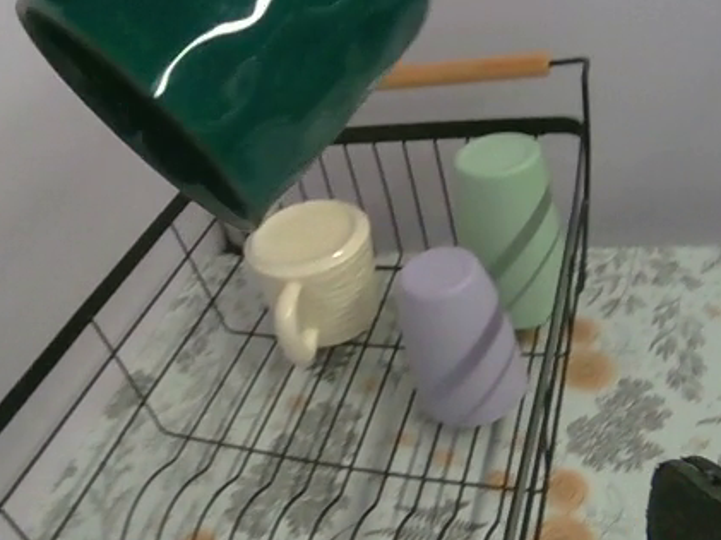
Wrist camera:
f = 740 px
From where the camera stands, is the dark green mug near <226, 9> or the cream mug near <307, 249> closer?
dark green mug

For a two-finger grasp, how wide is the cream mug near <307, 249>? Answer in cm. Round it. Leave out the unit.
9

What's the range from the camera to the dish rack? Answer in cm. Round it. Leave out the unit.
56

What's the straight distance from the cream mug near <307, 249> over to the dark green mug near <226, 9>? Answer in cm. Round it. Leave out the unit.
44

